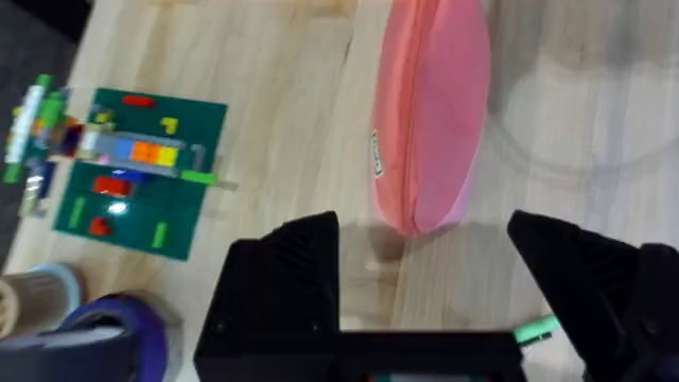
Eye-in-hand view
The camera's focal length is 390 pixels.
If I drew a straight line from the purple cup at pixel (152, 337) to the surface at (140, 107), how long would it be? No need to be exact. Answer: 24 centimetres
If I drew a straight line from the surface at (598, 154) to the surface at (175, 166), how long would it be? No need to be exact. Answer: 36 centimetres
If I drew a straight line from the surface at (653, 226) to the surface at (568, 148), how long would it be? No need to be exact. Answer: 9 centimetres
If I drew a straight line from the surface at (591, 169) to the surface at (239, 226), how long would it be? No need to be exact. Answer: 32 centimetres
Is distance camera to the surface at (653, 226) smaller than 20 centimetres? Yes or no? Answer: No
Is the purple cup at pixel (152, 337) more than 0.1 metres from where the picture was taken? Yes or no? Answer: Yes
